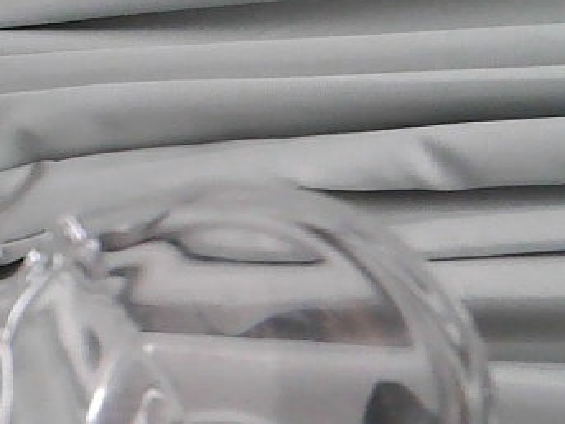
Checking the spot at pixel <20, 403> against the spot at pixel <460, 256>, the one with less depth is the spot at pixel <20, 403>.
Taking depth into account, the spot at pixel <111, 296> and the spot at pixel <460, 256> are forty-eight centimetres apart.
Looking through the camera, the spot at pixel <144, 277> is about eleven centimetres away.
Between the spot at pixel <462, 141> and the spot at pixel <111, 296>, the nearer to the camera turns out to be the spot at pixel <111, 296>.
